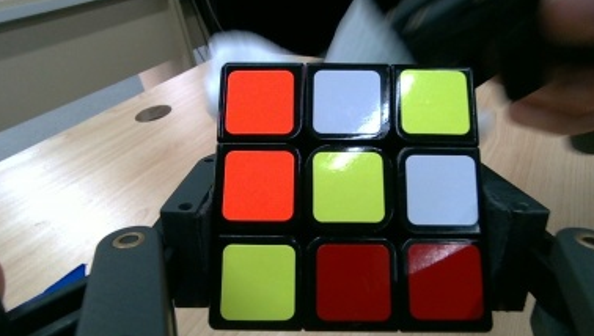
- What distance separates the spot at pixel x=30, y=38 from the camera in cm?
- 130.7 centimetres
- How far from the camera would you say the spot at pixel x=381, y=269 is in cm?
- 7.4 centimetres
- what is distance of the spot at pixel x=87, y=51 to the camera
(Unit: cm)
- 148.4 centimetres
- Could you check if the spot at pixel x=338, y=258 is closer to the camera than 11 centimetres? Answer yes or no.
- yes
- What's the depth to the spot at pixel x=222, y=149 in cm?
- 8.0 centimetres
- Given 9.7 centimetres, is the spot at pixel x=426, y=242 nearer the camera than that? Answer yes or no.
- yes
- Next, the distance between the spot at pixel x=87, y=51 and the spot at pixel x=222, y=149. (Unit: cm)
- 174.5 centimetres
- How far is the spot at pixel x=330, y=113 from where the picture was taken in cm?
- 8.0 centimetres
